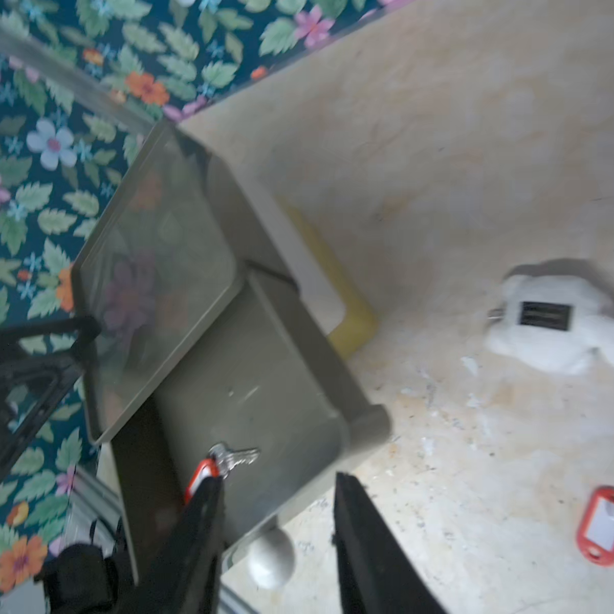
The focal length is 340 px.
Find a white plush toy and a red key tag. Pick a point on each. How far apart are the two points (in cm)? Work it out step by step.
White plush toy: pixel (558, 325), depth ≈ 24.4 cm
Red key tag: pixel (609, 517), depth ≈ 23.8 cm
Offset across the image ≈ 12.8 cm
Depth offset = 24.4 - 23.8 = 0.6 cm
Total distance = √(offset across the image² + depth offset²) = √(12.8² + 0.6²) = 12.8 cm
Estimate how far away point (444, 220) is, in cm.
34.9
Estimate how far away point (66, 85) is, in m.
0.685
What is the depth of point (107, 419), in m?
0.289
